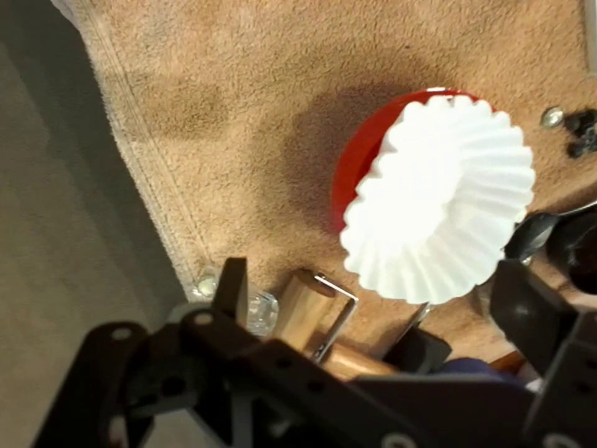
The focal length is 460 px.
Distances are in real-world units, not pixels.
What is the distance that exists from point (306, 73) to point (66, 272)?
1.020 meters

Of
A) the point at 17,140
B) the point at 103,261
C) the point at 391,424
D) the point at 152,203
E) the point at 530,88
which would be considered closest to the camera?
the point at 391,424

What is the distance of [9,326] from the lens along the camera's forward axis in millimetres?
1160

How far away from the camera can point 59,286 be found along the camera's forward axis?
114.7 cm

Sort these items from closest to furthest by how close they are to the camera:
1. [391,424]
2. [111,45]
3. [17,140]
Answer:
[391,424], [111,45], [17,140]

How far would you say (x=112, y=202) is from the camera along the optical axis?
1.102 meters

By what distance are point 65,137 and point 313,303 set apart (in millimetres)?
905

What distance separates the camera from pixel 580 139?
407 millimetres

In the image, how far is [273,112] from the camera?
0.349 m

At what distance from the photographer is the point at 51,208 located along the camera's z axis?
108.4cm

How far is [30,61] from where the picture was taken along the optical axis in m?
0.974

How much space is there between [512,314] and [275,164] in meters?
0.245

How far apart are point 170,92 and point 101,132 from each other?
2.666 ft

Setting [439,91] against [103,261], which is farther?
[103,261]

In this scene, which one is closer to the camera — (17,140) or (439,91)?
(439,91)

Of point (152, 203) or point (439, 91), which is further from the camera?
point (152, 203)

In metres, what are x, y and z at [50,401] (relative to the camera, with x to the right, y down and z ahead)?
(-0.691, 0.494, 1.243)

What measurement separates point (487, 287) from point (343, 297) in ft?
0.455

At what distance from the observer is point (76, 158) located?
41.60 inches

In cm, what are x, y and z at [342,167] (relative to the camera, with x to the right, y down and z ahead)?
(3.1, -4.0, 32.6)

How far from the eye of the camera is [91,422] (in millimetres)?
80

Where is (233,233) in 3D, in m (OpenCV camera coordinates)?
(-0.054, 0.008, 0.376)

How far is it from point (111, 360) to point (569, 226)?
43.5 centimetres
